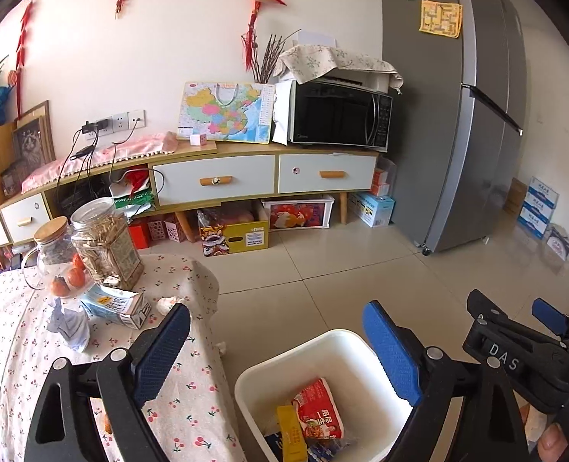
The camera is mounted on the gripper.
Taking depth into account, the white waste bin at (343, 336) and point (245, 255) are 64.6 cm apart.
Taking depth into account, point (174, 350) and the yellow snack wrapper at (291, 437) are 40.2 cm apart.
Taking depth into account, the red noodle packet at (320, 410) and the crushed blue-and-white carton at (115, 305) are 43.8 cm apart.
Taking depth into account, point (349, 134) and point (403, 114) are 39.1 cm apart.
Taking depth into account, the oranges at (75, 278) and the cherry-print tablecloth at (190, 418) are 34.2 cm apart.
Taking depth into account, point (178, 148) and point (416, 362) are 95.0 cm apart.
